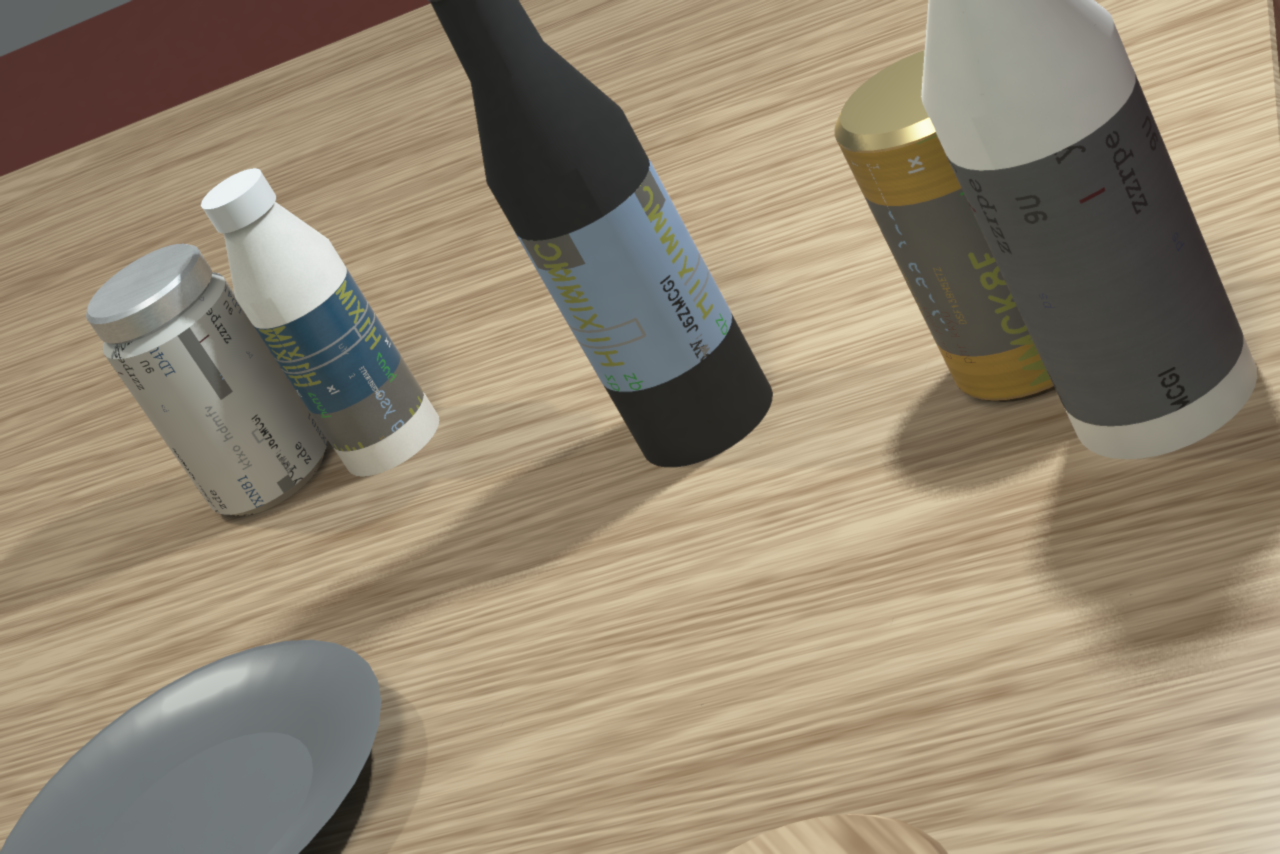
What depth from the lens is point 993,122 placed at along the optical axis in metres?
0.770

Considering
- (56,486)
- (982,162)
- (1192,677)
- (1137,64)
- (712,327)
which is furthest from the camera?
(56,486)

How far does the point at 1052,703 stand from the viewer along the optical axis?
75.4 cm

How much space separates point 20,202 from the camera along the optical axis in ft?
5.568

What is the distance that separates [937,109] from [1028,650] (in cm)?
17.8

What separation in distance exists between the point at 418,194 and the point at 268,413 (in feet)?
0.940

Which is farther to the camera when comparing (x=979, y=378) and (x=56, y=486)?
(x=56, y=486)

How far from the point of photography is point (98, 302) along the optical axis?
109.1cm

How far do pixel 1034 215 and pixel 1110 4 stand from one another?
387 mm

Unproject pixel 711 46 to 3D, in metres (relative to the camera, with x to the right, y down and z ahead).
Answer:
(0.039, -0.210, 1.330)

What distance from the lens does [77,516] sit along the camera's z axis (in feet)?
3.987

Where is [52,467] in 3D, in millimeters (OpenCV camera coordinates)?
(-313, 22, 1282)

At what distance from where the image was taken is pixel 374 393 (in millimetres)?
1080

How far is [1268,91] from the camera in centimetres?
100.2

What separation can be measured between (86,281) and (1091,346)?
0.848m

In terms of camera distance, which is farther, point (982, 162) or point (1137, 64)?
point (1137, 64)

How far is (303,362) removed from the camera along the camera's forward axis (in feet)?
3.505
